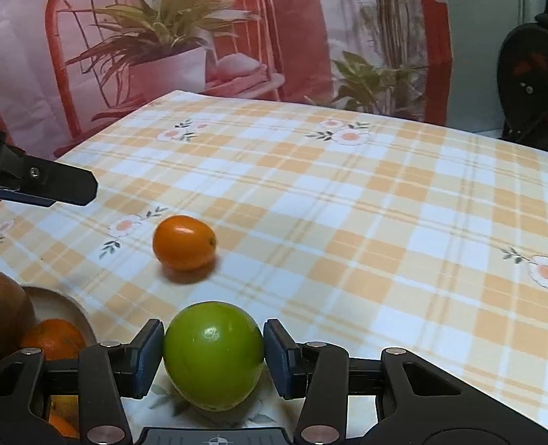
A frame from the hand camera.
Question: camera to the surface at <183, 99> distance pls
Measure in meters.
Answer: 0.538 m.

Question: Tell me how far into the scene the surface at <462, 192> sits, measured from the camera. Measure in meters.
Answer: 0.261 m.

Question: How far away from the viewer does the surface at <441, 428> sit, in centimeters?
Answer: 5.4 cm.

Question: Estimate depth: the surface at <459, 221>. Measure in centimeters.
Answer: 23.6 cm.

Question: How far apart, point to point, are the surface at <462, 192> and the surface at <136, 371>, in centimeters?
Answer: 26.2 cm.

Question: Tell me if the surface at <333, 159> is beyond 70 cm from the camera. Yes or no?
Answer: No.

